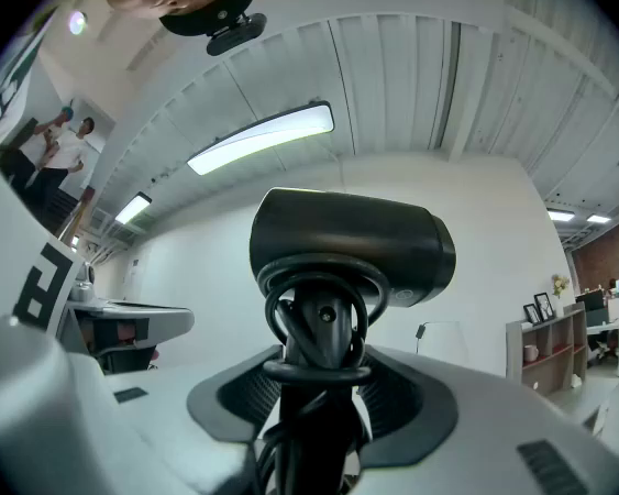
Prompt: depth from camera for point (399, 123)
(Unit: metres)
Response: about 1.116 m

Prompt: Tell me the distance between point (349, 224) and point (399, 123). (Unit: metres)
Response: about 1.620 m

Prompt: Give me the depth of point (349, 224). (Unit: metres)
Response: about 0.094 m

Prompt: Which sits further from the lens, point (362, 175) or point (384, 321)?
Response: point (362, 175)

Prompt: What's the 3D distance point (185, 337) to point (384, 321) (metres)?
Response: about 1.747 m

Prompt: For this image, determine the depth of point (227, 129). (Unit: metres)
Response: about 1.129 m

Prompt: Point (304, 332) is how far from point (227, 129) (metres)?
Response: about 1.590 m

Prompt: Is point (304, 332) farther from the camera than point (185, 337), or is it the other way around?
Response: point (185, 337)

